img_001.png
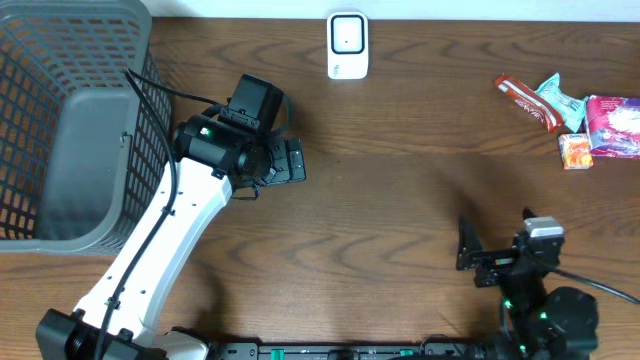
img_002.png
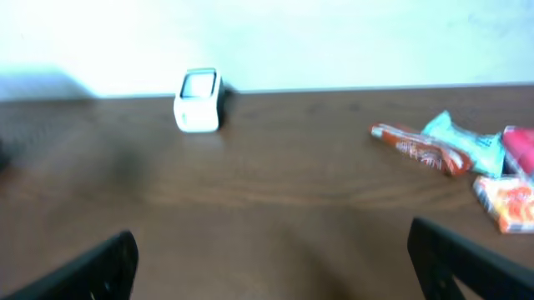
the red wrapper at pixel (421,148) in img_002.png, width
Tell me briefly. Somewhere near 4.0 cm.
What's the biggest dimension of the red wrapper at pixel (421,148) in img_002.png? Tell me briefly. around 15.8 cm
